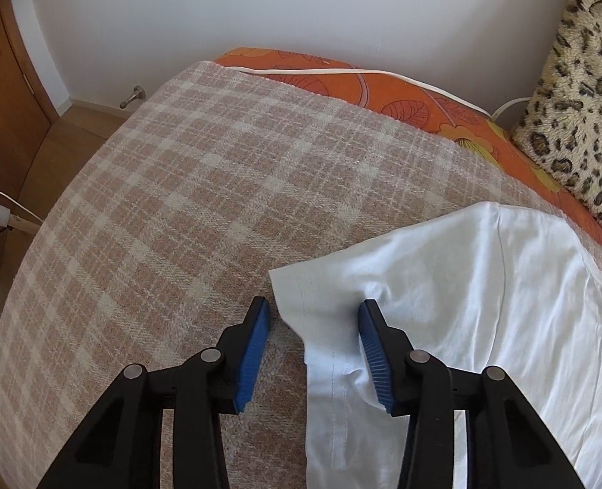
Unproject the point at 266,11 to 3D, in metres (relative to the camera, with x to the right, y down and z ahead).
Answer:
(-0.054, -0.336, 0.274)

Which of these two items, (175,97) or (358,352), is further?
(175,97)

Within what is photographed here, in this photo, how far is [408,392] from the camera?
0.06 metres

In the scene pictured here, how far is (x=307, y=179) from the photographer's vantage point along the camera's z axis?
16.1cm

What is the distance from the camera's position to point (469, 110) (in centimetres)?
21.2

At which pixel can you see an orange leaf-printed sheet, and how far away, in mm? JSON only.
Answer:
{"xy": [395, 95], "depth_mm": 211}

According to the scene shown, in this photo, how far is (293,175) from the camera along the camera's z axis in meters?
0.16

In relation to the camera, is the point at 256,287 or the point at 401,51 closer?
the point at 256,287

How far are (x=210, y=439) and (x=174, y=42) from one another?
607mm

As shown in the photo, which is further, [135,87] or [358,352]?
[135,87]

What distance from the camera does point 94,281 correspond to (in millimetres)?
129

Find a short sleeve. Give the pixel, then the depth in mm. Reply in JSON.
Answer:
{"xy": [331, 337], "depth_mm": 106}

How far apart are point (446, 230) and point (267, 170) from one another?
0.11 m

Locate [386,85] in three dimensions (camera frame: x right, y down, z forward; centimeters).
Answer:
(8.3, -15.6, 21.9)

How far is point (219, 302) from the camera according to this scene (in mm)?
127

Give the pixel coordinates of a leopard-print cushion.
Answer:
(589,116)

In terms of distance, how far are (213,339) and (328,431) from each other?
0.07 metres

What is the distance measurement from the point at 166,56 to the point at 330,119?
1.645 feet

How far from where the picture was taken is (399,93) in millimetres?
213

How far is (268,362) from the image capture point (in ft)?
0.38
